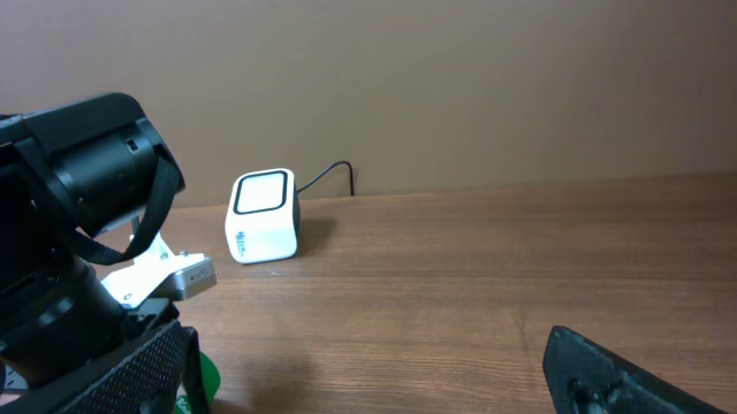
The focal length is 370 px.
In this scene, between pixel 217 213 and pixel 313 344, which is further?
pixel 217 213

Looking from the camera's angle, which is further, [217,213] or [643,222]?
[217,213]

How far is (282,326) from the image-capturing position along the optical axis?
37.5 centimetres

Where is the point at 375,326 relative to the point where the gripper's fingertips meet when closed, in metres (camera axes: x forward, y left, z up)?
(0.263, -0.011, -0.080)

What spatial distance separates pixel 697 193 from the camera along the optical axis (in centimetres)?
49.6

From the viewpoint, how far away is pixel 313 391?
30.1 cm

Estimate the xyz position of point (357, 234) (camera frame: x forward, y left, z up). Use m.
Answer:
(0.524, 0.010, -0.039)

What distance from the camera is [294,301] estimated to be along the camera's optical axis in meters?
0.409

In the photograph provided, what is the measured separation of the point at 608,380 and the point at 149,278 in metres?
0.260

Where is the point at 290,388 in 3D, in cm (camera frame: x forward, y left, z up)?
(30.7, 6.1, -15.0)

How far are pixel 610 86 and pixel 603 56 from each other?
4.3cm

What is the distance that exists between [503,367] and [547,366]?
0.231 meters

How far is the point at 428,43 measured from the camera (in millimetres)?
515

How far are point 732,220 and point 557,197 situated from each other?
18.7cm

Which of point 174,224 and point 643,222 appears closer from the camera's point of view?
point 643,222

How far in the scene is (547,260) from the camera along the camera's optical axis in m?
0.412

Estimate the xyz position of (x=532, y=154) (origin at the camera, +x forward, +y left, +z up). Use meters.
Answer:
(0.568, -0.256, 0.078)

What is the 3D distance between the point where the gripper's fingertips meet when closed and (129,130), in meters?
0.171

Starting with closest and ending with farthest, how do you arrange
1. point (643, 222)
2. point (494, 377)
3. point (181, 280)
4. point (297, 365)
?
point (181, 280) < point (494, 377) < point (297, 365) < point (643, 222)

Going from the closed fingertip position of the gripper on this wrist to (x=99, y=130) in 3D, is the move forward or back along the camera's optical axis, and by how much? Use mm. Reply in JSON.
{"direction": "forward", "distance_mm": 85}

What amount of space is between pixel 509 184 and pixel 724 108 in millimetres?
288

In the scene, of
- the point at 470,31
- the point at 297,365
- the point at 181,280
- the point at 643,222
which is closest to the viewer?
the point at 181,280

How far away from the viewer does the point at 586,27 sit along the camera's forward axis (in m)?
0.477

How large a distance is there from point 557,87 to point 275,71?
0.410 m

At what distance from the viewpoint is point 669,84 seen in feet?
1.622

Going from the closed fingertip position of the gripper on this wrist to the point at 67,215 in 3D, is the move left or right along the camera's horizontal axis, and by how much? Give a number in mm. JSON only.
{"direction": "left", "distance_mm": 135}

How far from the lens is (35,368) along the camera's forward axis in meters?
0.183
